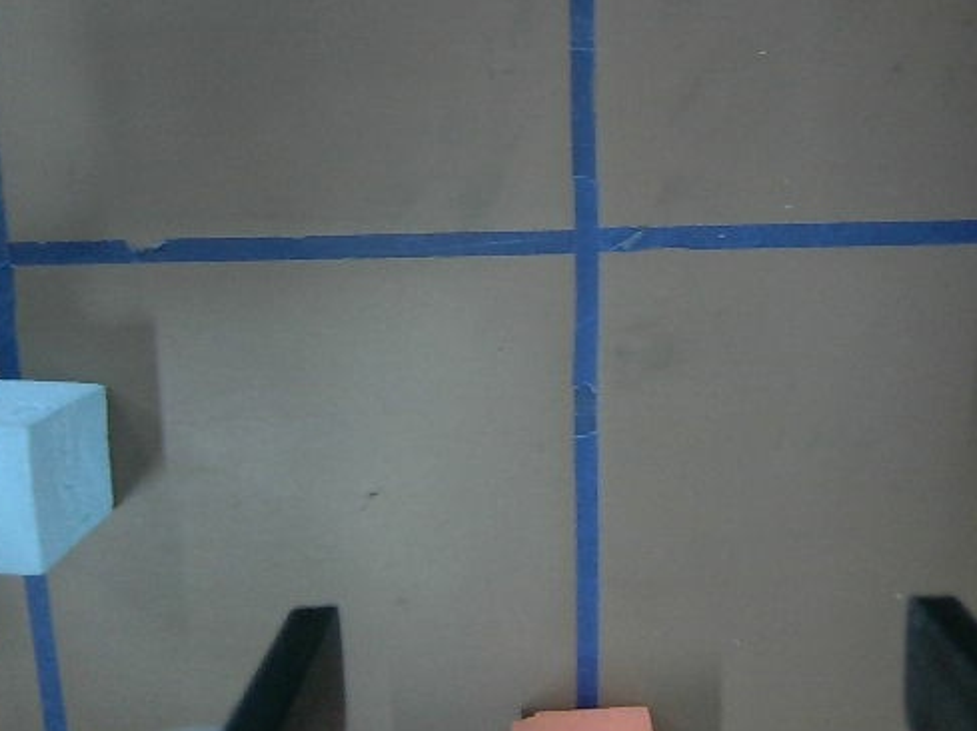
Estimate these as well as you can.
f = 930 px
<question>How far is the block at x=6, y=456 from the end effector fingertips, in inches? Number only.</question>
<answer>11.0</answer>
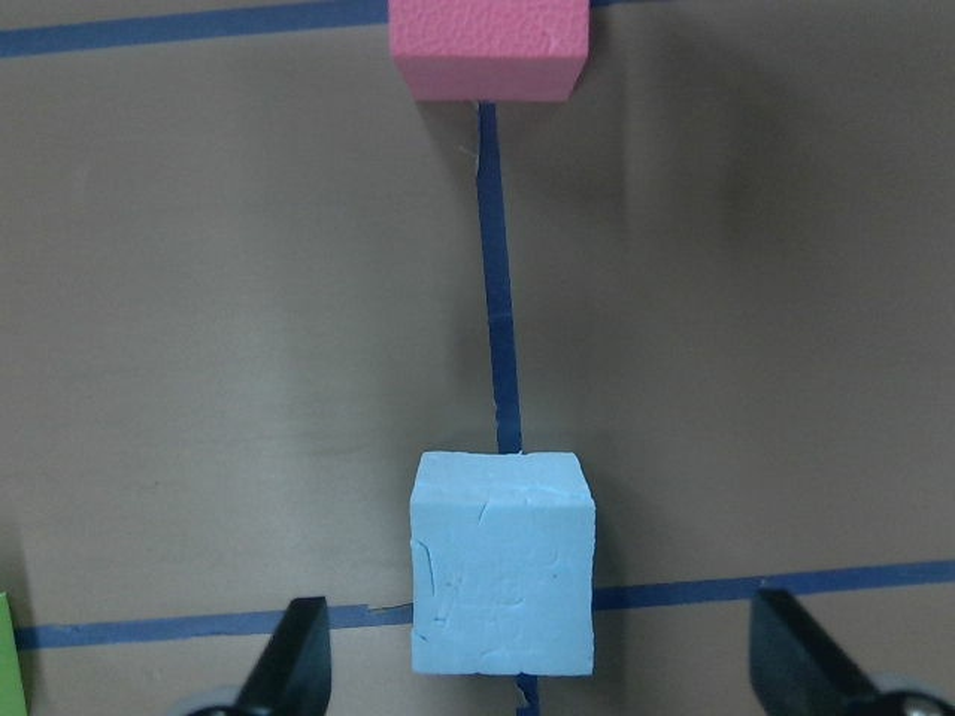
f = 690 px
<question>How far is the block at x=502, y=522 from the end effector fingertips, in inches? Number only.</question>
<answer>2.5</answer>
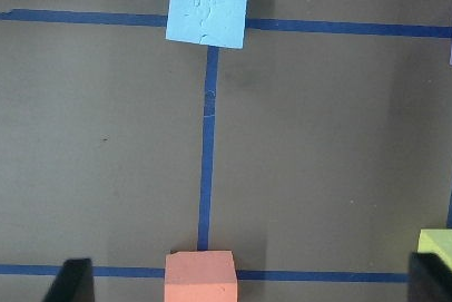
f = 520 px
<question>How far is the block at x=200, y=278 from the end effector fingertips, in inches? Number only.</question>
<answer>12.0</answer>
